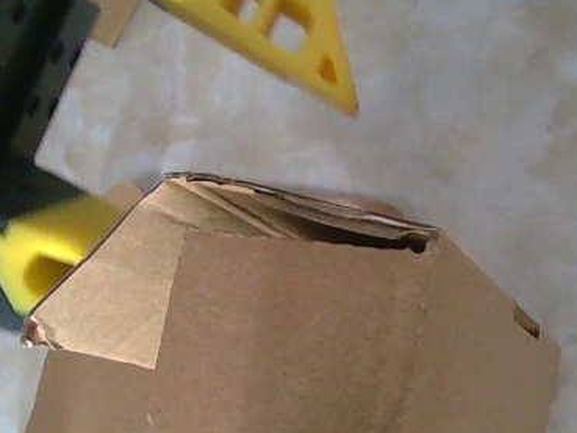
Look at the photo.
Depth reading at the spot at (21, 99)? -> 17.0cm
Estimate the camera's range to the spot at (344, 143). -> 27.9cm
Measure how far the spot at (103, 263) and the spot at (344, 143) are from each other. -> 16.8cm
Which object has the greater depth, the spot at (452, 271) or the spot at (174, 96)? -> The spot at (174, 96)
